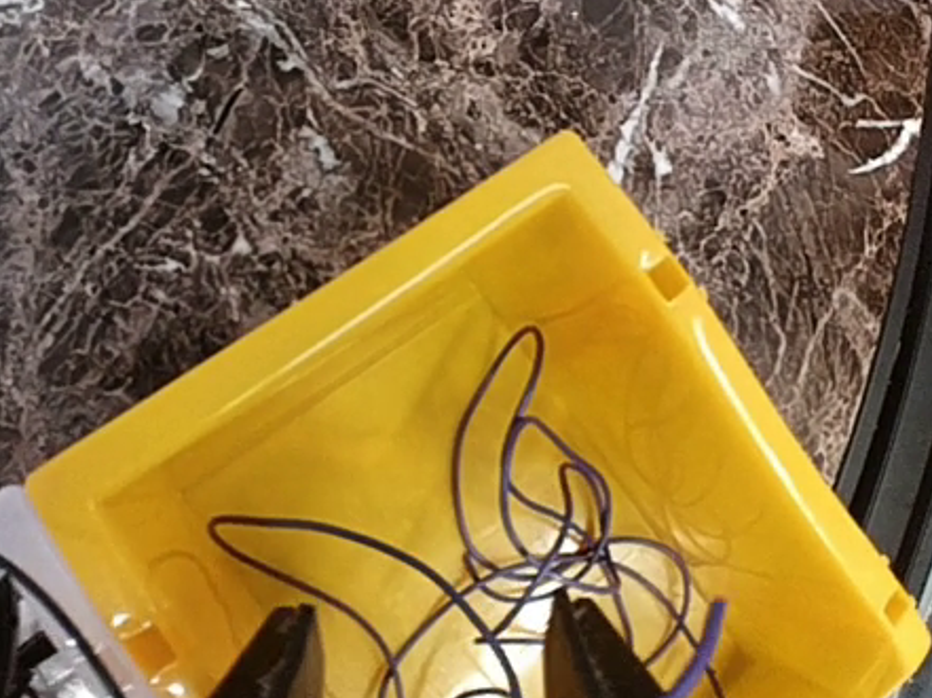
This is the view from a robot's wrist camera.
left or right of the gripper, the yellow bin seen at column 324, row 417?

Compared with the jaws, the yellow bin seen at column 324, row 417 is off to the left.

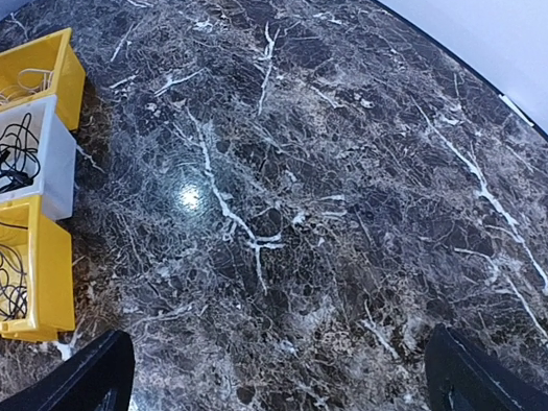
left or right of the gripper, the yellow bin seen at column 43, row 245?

Compared with the jaws, the yellow bin seen at column 43, row 245 is off to the left.

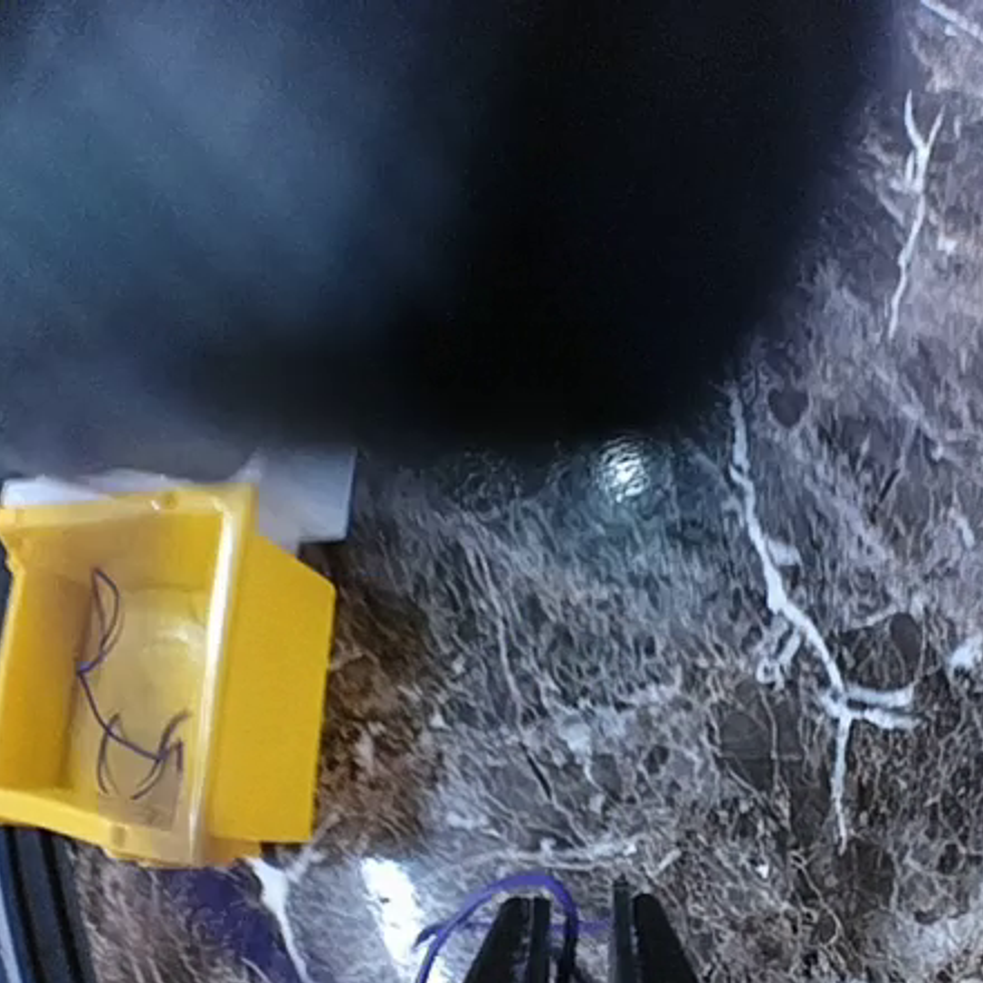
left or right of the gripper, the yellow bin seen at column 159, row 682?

Compared with the jaws, the yellow bin seen at column 159, row 682 is off to the left.

